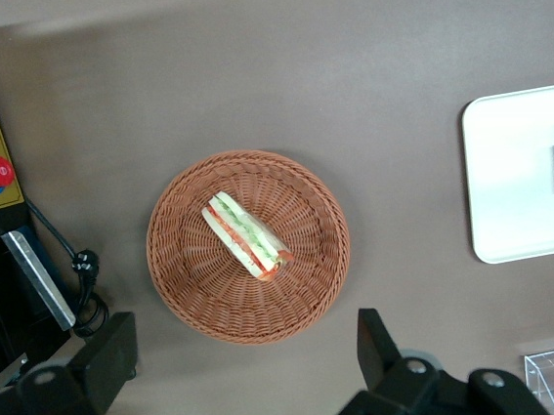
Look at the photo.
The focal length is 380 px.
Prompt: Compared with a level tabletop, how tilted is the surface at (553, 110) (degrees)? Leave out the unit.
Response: 0

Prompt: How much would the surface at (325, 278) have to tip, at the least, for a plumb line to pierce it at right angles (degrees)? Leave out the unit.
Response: 58

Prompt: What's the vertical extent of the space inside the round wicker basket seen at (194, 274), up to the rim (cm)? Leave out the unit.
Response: 4.4

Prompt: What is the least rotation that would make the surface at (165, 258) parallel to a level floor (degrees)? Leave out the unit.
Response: 64

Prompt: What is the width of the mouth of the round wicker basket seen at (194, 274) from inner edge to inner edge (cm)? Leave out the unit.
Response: 27.2

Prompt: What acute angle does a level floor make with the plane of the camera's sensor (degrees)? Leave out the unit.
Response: 12

